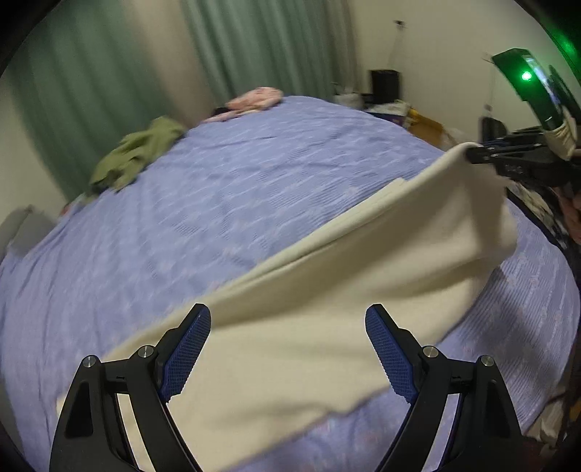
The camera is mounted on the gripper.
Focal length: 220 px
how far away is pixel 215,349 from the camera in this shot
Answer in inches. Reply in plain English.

The range from the camera to pixel 215,349 is 10.8 inches.

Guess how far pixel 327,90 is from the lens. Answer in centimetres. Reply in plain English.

The camera sees pixel 327,90 at a depth of 187.3 centimetres.

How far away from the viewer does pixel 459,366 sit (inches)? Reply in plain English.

Measured from the camera, pixel 459,366 is 2.2 inches away.

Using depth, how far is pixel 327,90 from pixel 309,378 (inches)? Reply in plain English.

The straight-line distance between pixel 327,90 and pixel 309,378 is 96.4 inches.

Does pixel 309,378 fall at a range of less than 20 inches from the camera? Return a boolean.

true

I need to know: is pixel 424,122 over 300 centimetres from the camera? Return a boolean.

false

